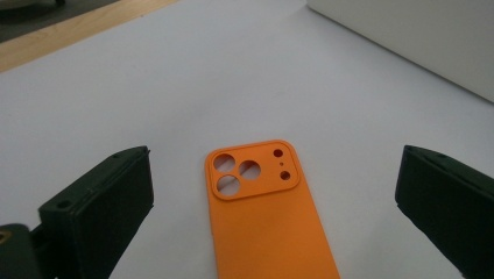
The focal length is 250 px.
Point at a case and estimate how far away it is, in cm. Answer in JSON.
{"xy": [268, 233], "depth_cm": 17.2}
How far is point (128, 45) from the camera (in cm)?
29.6
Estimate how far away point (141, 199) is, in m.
0.08
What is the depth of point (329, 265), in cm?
16.1
